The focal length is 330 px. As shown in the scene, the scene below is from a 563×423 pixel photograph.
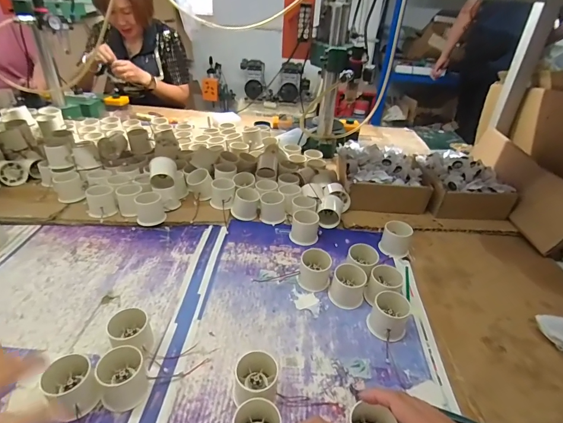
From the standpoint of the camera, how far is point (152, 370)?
1.424 ft

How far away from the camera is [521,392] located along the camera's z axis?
44.1cm

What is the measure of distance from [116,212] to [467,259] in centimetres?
71.2

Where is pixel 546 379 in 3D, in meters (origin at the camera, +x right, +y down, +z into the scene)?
(0.363, 0.230, 0.457)

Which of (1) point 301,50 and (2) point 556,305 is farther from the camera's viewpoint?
(1) point 301,50

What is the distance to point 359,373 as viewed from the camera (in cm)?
44.8

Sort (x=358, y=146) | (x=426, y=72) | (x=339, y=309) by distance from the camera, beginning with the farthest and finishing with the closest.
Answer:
(x=426, y=72), (x=358, y=146), (x=339, y=309)

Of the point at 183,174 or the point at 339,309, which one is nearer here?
the point at 339,309

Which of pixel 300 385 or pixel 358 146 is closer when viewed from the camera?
pixel 300 385

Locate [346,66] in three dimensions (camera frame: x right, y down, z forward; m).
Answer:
(0.169, -0.378, 0.869)

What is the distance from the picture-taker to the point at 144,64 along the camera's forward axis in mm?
1463

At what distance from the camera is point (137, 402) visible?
400mm

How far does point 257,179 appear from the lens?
0.784m

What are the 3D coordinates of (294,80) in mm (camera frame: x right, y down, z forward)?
(108, -1081, 2755)

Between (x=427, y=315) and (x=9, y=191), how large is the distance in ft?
2.982

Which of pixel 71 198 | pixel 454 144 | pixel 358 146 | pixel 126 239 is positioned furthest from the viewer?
pixel 454 144

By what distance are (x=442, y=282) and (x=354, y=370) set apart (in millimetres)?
251

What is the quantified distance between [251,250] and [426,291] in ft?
1.045

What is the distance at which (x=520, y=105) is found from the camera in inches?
35.43

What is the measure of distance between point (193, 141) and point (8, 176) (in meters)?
0.439

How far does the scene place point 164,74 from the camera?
151.6cm

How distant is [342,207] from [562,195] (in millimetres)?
438

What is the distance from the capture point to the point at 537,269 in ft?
2.089
